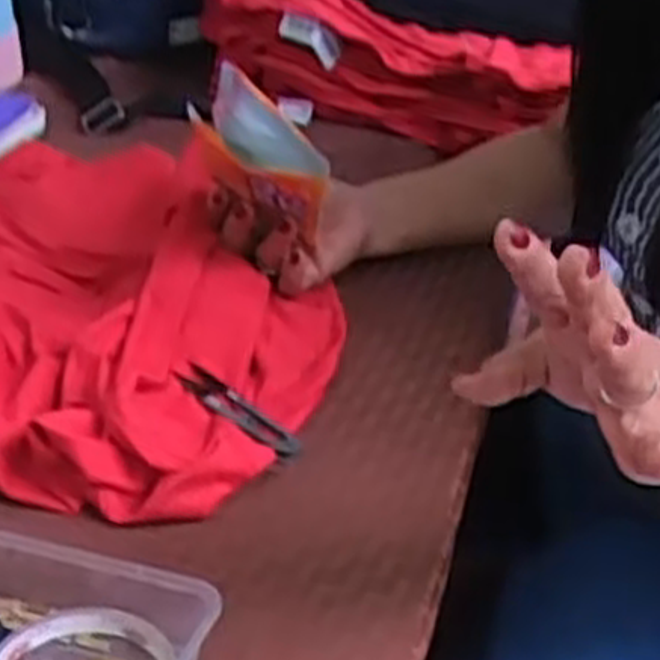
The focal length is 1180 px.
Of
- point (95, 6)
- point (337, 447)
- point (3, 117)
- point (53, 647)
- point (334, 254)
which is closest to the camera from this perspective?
point (53, 647)

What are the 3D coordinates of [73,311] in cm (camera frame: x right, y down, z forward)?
(-16.9, -1.1, 80.1)

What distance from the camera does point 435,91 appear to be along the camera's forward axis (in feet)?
3.405

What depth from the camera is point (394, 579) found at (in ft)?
2.038

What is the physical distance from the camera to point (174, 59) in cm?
117.7

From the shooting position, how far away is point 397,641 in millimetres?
583

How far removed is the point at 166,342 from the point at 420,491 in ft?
0.671

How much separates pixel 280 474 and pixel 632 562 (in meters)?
0.225

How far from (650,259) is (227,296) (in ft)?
0.901

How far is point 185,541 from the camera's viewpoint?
24.65 inches

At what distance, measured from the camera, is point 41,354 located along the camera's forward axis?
734 millimetres

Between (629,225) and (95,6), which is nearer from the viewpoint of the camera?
(629,225)

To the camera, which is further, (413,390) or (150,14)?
(150,14)

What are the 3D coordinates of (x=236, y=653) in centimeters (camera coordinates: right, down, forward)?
(-4.5, 15.6, 56.6)

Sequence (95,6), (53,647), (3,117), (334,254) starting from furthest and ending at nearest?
(95,6) > (3,117) > (334,254) > (53,647)

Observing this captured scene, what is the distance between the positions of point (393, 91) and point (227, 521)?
0.528 metres

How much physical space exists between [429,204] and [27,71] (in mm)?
428

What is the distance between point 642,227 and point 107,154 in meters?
0.453

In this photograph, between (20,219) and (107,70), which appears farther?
(107,70)

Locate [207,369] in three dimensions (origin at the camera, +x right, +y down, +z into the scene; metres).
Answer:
(-0.078, 0.026, 0.773)

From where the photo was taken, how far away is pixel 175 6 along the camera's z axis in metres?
1.158

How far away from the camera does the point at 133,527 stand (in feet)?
2.095

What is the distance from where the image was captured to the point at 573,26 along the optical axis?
1203 mm
